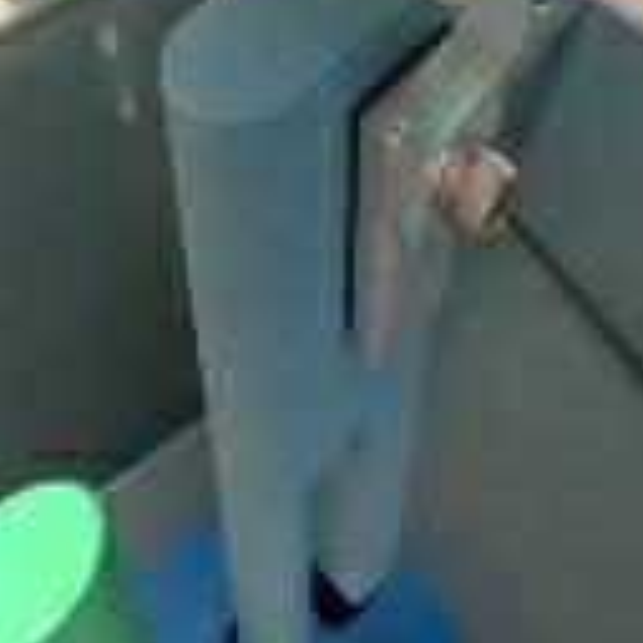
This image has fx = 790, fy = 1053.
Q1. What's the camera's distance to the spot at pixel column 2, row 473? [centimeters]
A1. 31.9 centimeters

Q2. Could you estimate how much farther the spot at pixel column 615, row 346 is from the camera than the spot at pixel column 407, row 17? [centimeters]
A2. 25.7 centimeters

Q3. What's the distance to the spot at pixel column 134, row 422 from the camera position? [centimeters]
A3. 34.5 centimeters

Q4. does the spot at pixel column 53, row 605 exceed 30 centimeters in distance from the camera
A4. No

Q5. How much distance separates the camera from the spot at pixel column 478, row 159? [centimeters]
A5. 12.0 centimeters

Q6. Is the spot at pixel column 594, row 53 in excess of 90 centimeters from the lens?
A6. No

